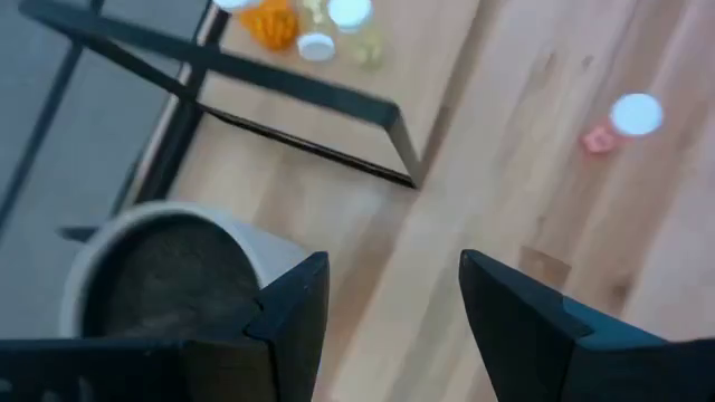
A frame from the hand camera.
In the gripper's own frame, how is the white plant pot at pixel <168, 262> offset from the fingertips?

left by 12.8 centimetres, then down by 5.3 centimetres, then forward by 9.6 centimetres

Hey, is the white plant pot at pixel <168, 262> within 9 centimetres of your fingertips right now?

no

